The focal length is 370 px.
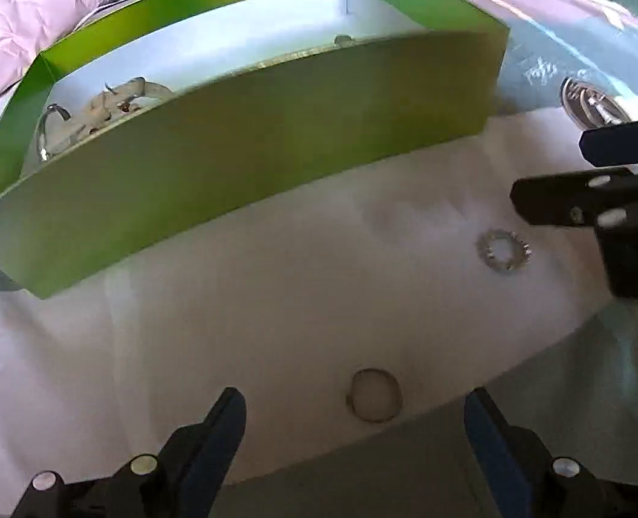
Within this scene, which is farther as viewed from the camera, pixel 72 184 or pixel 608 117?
pixel 608 117

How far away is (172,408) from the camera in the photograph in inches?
5.17

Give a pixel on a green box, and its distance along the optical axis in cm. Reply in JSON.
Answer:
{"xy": [255, 153], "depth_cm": 15.5}

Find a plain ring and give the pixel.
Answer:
(374, 403)

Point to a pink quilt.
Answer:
[19,33]

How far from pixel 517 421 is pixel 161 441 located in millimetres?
138

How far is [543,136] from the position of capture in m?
0.194

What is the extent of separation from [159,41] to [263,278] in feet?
0.789

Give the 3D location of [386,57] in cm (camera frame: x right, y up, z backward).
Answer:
(2.5, 8.3, -13.5)

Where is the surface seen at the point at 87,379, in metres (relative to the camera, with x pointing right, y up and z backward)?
(-0.107, -0.051, -0.140)

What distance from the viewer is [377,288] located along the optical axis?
150 millimetres

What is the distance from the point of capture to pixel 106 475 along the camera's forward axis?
0.384 feet

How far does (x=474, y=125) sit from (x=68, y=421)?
256mm

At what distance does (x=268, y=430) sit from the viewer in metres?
0.125

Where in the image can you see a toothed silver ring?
(504, 252)

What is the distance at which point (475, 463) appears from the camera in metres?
0.110

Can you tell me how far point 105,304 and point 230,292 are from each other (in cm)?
6.6

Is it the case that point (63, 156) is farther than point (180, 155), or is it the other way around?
point (180, 155)

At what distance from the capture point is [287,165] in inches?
6.61

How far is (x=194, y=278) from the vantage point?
0.527 ft

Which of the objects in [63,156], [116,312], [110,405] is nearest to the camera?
[63,156]
